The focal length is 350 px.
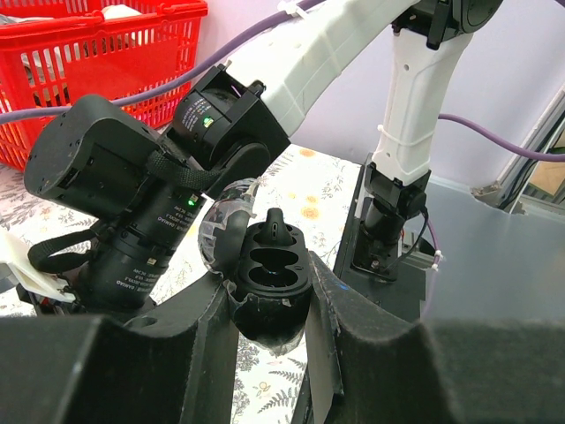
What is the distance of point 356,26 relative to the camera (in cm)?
25.8

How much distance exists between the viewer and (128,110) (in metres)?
0.642

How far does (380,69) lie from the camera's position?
703mm

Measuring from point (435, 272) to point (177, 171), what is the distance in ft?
1.524

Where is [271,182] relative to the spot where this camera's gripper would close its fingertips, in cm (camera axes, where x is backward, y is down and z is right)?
(-51.8, -8.1, -0.7)

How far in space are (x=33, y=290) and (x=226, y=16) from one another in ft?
2.278

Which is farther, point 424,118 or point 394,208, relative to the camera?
point 394,208

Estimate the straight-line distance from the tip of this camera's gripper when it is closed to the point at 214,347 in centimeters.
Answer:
7.3

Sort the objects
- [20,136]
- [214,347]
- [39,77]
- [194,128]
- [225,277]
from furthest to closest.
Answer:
[20,136], [39,77], [194,128], [225,277], [214,347]

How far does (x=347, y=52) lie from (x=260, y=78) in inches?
2.99

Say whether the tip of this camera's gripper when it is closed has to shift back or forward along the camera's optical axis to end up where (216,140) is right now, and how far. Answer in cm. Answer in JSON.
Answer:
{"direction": "forward", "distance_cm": 8.8}

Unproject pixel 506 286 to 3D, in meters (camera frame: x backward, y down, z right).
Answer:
(-0.550, 0.115, 0.371)

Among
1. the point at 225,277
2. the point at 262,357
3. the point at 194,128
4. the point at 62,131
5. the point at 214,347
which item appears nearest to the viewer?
the point at 214,347

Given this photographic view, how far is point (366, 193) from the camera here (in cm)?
69.2

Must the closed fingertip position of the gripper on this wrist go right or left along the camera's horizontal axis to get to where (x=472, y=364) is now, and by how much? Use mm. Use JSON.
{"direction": "right", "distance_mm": 19}

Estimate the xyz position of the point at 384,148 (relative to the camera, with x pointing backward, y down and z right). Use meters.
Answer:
(-0.456, -0.088, 0.144)

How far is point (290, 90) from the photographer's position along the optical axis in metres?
0.250

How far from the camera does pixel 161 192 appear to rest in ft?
0.804

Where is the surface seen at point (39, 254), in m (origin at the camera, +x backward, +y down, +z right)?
(-0.223, 0.026, -0.154)

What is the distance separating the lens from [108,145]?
204 mm

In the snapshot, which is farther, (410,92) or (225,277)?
(410,92)

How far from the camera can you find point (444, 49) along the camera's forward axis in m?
0.334

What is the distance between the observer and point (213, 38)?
2.503 feet

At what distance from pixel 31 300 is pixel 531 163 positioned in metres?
0.830

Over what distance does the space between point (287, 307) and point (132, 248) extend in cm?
18.7

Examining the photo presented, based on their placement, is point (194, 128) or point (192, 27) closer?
point (194, 128)

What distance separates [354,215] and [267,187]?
0.168 meters
